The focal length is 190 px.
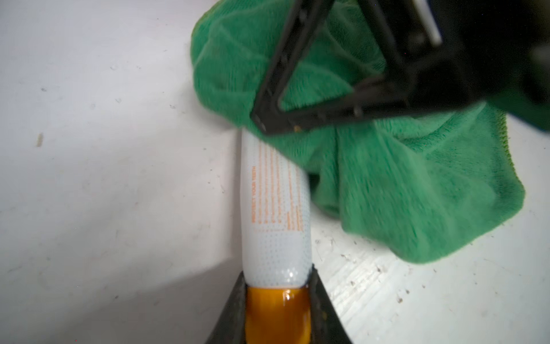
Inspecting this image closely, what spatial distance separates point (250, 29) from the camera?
0.284ft

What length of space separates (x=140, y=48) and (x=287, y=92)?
0.385 ft

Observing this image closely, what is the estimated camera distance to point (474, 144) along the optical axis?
9.7 centimetres

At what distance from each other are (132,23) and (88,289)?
157mm

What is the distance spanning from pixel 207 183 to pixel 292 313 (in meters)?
0.072

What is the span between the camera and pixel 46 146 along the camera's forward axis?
0.338ft

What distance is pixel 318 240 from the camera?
109 millimetres

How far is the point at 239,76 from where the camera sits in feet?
0.296

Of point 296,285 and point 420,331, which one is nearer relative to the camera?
point 296,285

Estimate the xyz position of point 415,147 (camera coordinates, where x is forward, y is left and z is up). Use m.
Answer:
(0.088, -0.064, 0.009)

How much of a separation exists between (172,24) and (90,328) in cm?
17.4

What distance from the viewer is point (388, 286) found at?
0.345 feet

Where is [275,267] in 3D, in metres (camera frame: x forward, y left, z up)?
(0.081, -0.001, -0.039)

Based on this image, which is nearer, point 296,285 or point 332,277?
point 296,285

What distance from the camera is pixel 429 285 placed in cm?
10.9

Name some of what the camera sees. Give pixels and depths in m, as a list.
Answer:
- green cloth [387, 178]: 0.075 m
- toothpaste tube [275, 208]: 0.089 m

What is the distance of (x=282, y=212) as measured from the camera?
0.088 metres
